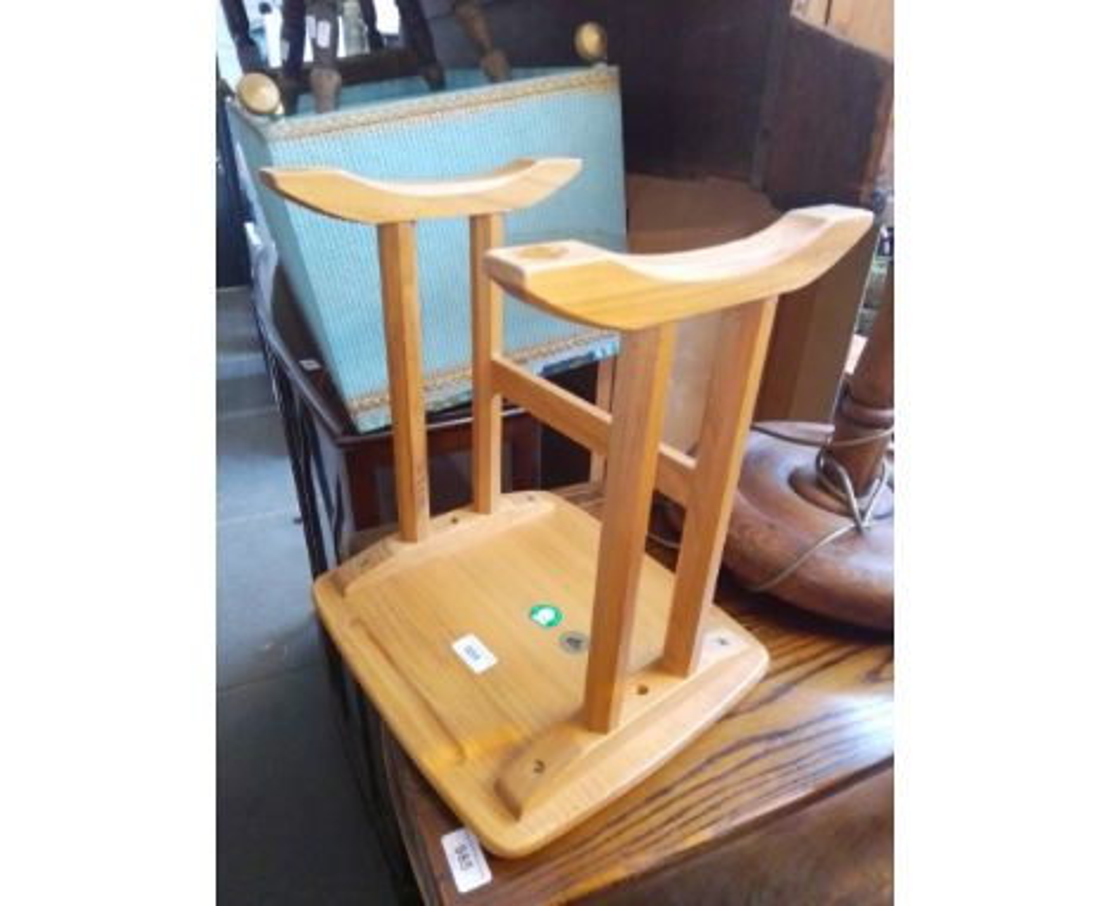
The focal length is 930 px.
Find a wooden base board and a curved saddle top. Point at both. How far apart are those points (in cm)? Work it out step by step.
Wooden base board: pixel (532, 672), depth: about 90.6 cm
Curved saddle top: pixel (679, 271), depth: about 63.0 cm
Offset in the image plane: about 35.5 cm
Depth offset = 90.6 - 63.0 = 27.6 cm
Total distance = sqrt(offset in the image plane^2 + depth offset^2) = sqrt(35.5^2 + 27.6^2) = 45.0 cm
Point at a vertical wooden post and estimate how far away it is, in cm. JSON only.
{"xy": [624, 515], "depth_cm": 72.8}
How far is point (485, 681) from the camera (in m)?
0.90
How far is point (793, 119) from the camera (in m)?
1.02
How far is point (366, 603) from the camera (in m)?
0.98
